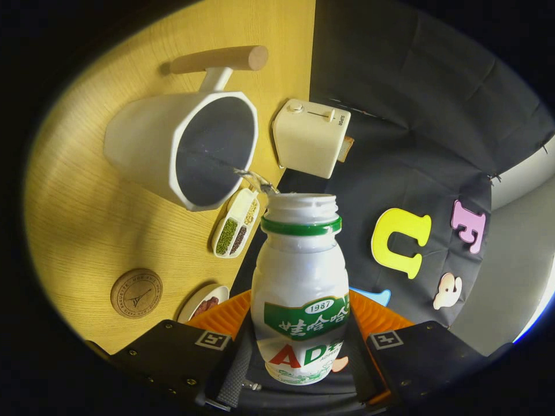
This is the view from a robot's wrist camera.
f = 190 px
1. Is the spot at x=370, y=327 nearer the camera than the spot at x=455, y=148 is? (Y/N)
Y
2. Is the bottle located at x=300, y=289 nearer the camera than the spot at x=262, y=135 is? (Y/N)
Y
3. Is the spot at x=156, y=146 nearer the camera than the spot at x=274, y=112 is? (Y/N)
Y
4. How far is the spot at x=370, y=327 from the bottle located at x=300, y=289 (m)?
distance from the spot at x=370, y=327 to the bottle located at x=300, y=289 is roughly 0.049 m
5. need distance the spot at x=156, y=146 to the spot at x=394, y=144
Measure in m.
distance from the spot at x=156, y=146 to the spot at x=394, y=144 is roughly 1.038 m
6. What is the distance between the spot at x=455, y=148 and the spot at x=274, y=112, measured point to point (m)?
The direct distance between the spot at x=455, y=148 and the spot at x=274, y=112 works out to 1.177 m.
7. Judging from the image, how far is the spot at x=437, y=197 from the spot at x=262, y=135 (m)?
Straight-line distance, the spot at x=437, y=197 to the spot at x=262, y=135: 0.916 m.
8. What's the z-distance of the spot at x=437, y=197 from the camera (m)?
The camera sees the spot at x=437, y=197 at a depth of 0.715 m.
